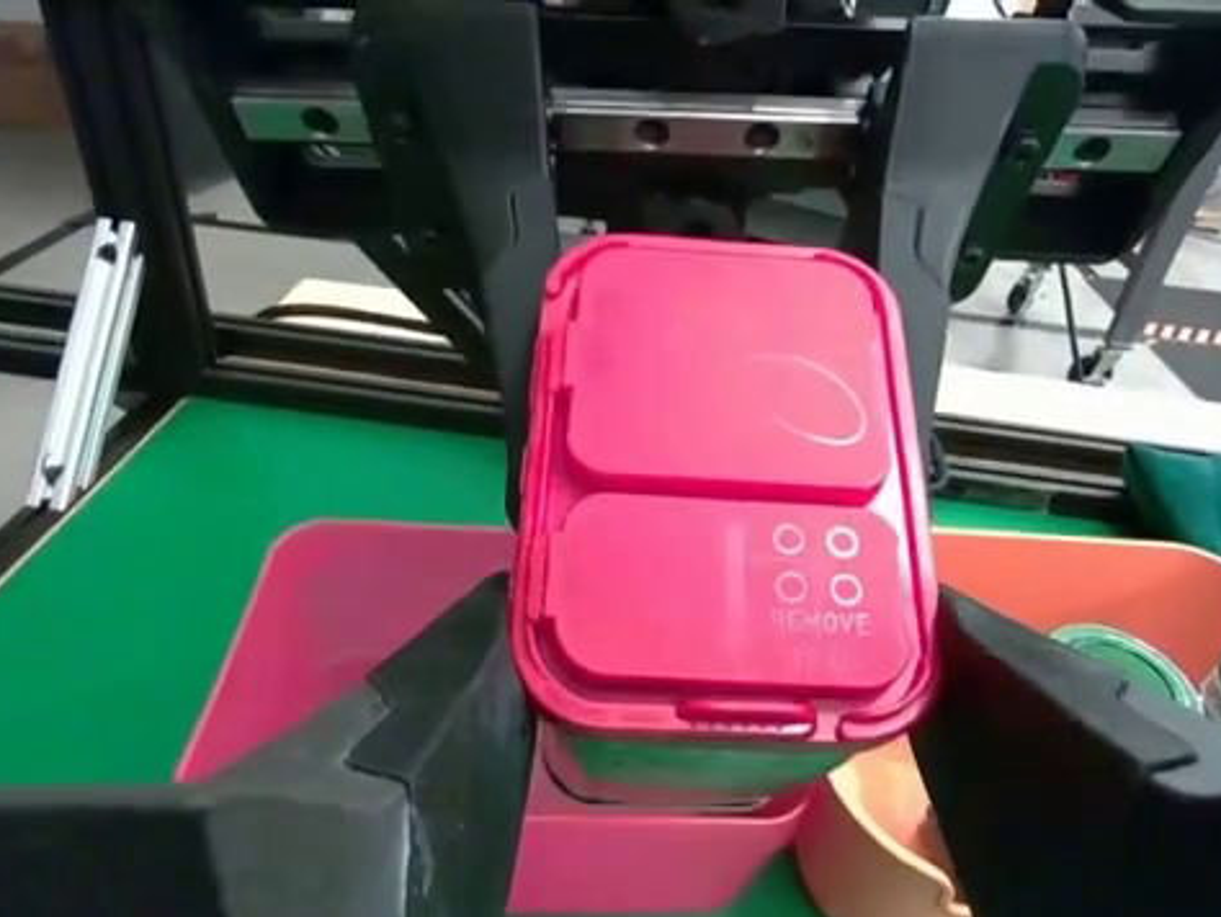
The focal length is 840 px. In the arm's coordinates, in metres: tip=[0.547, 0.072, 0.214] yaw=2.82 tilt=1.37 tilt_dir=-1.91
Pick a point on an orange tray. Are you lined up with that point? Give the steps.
Orange tray: pixel (1157, 591)
Going straight down, the gripper lands at: (719, 611)
Error right in the picture ≈ 0.221 m
Error up in the picture ≈ 0.187 m
Picture right, in the arm's axes = (cos(yaw), sin(yaw)) = (cos(2.82), sin(2.82)) = (-0.949, 0.316)
Picture up, in the arm's axes = (-sin(yaw), cos(yaw)) = (-0.316, -0.949)
Move = error right × picture right + error up × picture up = 0.221 × (-0.949, 0.316) + 0.187 × (-0.316, -0.949) = (-0.269, -0.108) m
Target = tip + move = (0.547, 0.072) + (-0.269, -0.108) = (0.278, -0.036) m
Distance to move = √((-0.269)² + (-0.108)²) = 0.290 m
Lined up (within 0.02 m)? 0.290 ≥ 0.02, so no
